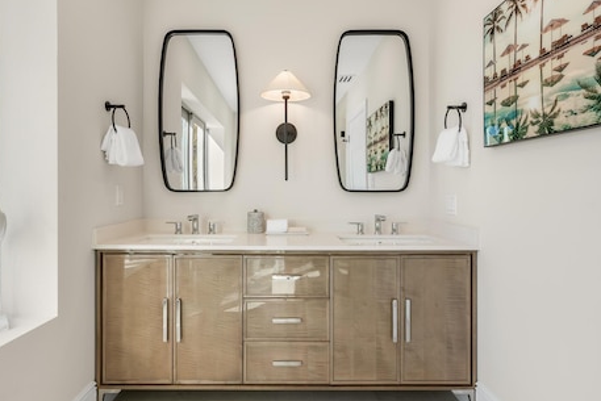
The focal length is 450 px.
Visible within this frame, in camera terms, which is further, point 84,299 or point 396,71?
point 396,71

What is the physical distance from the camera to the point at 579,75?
1.42m

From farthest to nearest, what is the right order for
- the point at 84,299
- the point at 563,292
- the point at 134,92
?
the point at 134,92 → the point at 84,299 → the point at 563,292

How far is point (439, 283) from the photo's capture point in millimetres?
2241

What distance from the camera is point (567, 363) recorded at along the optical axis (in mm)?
1547

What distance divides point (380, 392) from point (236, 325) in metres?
0.93

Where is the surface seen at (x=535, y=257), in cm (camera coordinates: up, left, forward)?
(-21, -88, 172)

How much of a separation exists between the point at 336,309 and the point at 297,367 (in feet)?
1.11

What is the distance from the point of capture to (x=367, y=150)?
2824 millimetres

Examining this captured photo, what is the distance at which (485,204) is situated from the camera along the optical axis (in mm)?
2131

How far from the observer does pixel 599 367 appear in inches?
55.1

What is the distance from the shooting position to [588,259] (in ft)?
4.70

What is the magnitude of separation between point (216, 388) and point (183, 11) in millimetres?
2219

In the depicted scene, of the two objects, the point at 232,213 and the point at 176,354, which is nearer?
the point at 176,354

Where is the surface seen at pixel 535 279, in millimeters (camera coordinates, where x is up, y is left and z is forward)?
(-295, -881, 1726)

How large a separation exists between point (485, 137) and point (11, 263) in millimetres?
2103

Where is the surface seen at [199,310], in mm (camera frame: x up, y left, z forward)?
(-542, 500, 2211)

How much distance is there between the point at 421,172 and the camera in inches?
113

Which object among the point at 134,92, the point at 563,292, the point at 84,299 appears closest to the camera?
the point at 563,292

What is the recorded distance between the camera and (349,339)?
223cm

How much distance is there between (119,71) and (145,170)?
64cm

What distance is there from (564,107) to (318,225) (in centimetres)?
163
